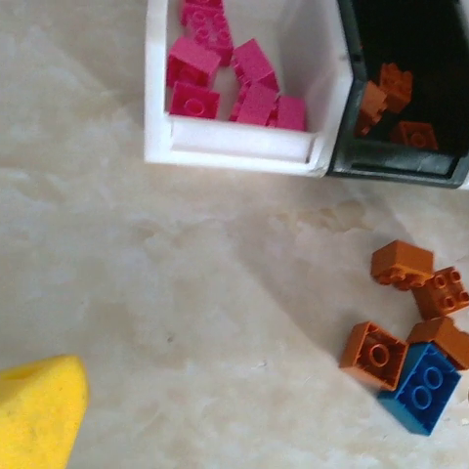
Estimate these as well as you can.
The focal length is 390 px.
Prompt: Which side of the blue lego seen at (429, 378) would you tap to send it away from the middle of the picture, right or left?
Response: left

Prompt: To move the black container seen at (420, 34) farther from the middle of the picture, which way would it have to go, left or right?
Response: right

